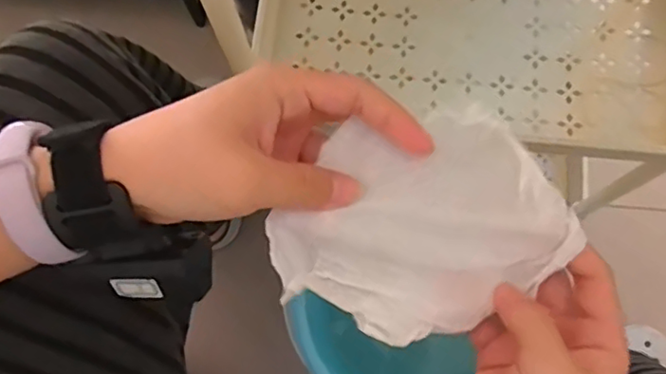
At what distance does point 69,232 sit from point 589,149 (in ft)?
1.301

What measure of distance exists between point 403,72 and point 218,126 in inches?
12.70

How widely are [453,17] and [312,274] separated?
0.354 metres

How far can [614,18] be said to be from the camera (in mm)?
537

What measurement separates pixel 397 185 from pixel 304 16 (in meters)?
0.326

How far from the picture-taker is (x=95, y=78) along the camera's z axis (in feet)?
1.167

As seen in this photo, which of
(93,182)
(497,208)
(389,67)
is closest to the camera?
(93,182)

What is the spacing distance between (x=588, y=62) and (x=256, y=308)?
21.07 inches

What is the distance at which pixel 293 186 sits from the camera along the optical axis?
9.68 inches

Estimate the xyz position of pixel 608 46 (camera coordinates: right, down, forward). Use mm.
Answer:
(250, -128, 531)

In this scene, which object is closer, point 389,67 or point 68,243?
point 68,243

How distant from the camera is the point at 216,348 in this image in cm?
82.1

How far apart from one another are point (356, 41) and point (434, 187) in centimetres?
30.5

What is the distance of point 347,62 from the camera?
538 mm

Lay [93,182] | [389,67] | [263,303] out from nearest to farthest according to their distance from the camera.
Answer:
[93,182], [389,67], [263,303]

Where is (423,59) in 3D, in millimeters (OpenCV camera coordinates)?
(83, -117, 538)

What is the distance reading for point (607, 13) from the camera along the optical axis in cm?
53.8

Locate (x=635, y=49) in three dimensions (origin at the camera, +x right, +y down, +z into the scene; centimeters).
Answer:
(27.1, -12.3, 52.6)

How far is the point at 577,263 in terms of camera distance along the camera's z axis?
0.939ft

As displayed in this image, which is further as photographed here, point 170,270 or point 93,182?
point 170,270

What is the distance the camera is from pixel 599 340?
27.4 cm

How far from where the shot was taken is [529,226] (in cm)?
27.8

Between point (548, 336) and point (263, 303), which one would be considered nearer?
point (548, 336)
